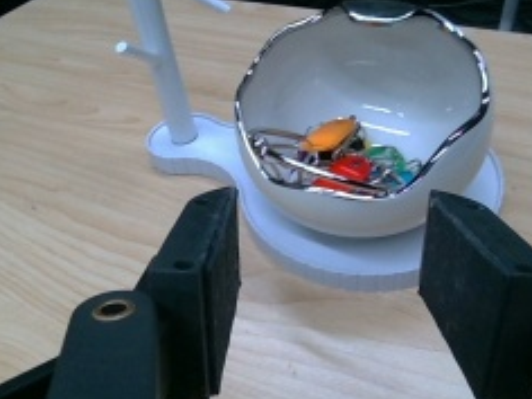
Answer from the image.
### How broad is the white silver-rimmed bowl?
4.9 inches

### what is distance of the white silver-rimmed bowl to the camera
11.8 inches

